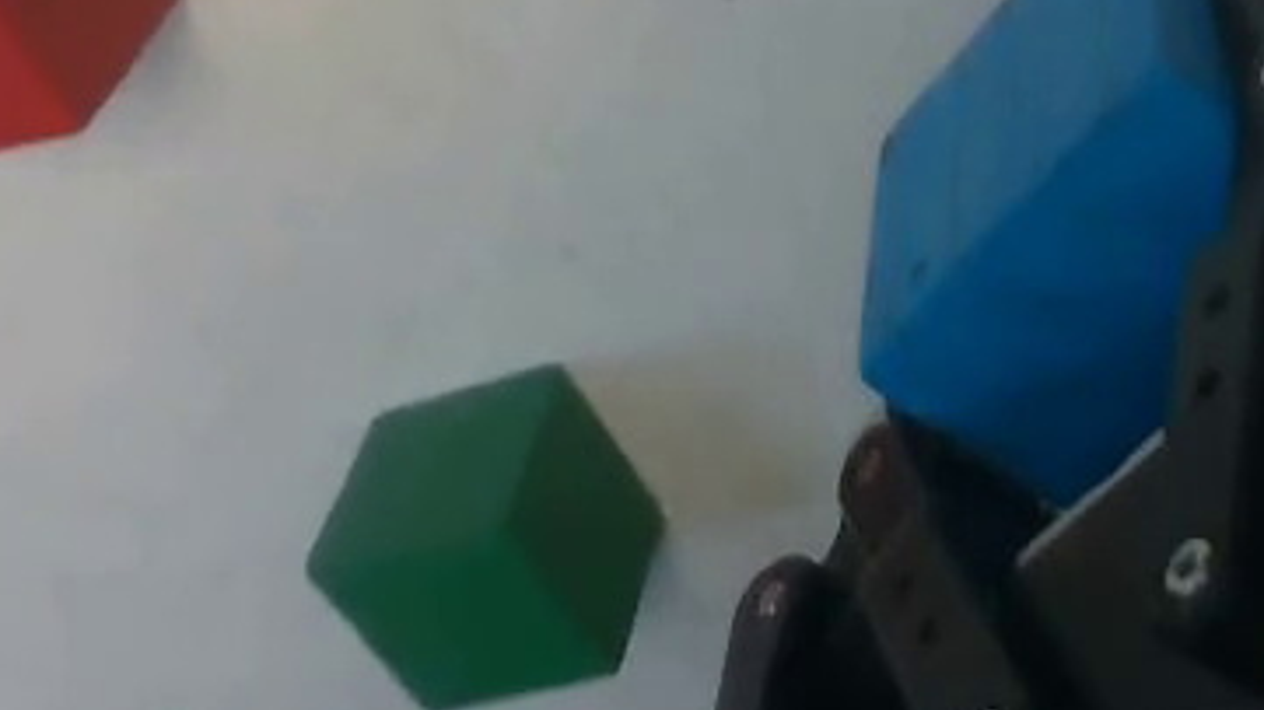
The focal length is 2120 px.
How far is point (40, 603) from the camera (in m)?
0.539
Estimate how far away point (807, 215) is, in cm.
41.9
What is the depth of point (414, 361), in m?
0.463
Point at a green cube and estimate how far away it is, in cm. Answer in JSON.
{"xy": [491, 529], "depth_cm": 42.1}
